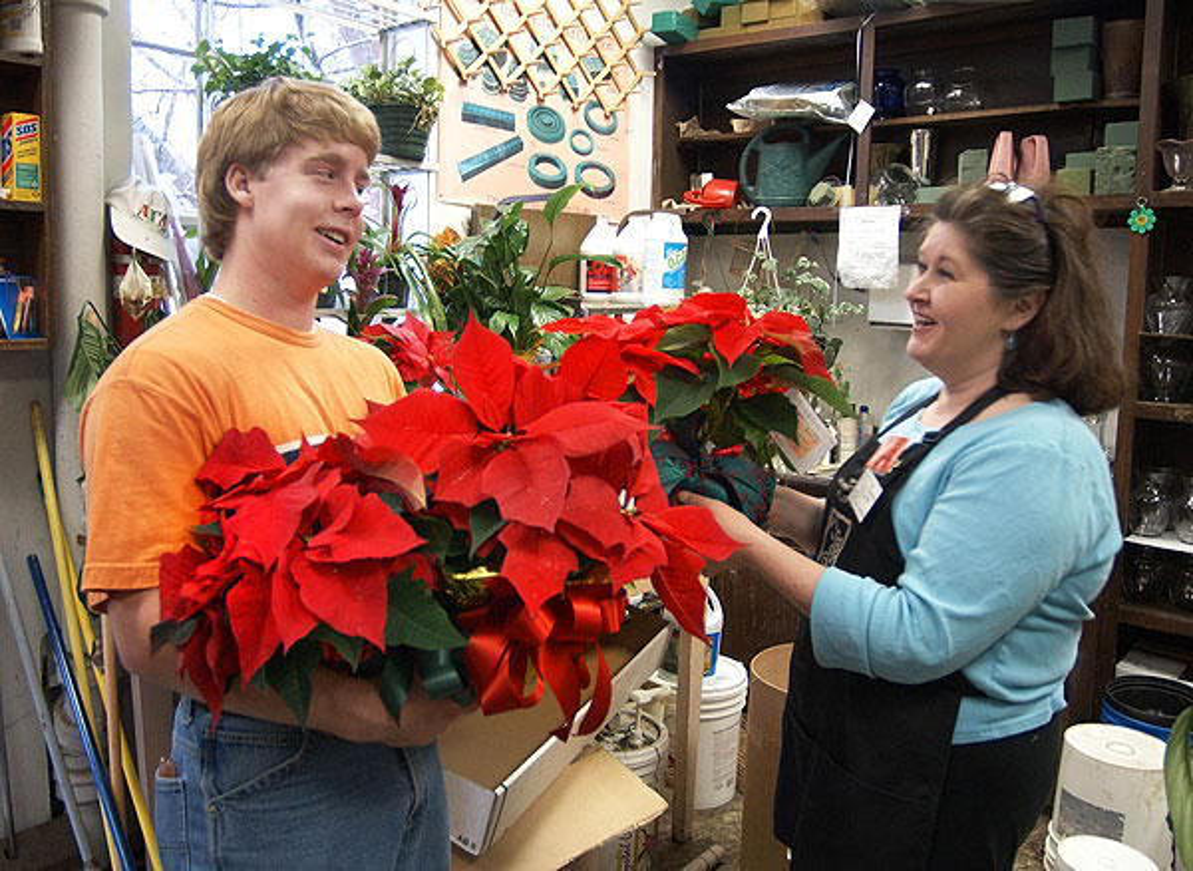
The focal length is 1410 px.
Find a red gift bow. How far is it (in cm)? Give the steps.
Pixel: (543, 649)
Opposite edges: (466, 661), (621, 625)
Size in pixels = √((621 - 466)² + (661 - 625)²) = 159 px
Physical size ≈ 19.9 cm
Depth = focal length · physical size / size in pixels = 1410 · 19.9 / 159 = 176.5 cm
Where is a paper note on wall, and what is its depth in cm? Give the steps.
Pixel: (869, 247)
Opposite edges: (865, 289), (873, 205)
Size in pixels = √((873 - 865)² + (289 - 205)²) = 84 px
Physical size ≈ 22.9 cm
Depth = focal length · physical size / size in pixels = 1410 · 22.9 / 84 = 384.4 cm
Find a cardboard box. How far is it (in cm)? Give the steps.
Pixel: (529, 746)
Opposite edges: (452, 818), (665, 623)
Size in pixels = √((665 - 452)² + (818 - 623)²) = 289 px
Physical size ≈ 45.6 cm
Depth = focal length · physical size / size in pixels = 1410 · 45.6 / 289 = 222.5 cm
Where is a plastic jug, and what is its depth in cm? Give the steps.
Pixel: (665, 261)
Opposite edges: (661, 305), (667, 213)
Size in pixels = √((667 - 661)² + (305 - 213)²) = 92 px
Physical size ≈ 24.0 cm
Depth = focal length · physical size / size in pixels = 1410 · 24.0 / 92 = 367.8 cm
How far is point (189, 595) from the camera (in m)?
1.723
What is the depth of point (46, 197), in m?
2.795
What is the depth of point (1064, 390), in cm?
221.2
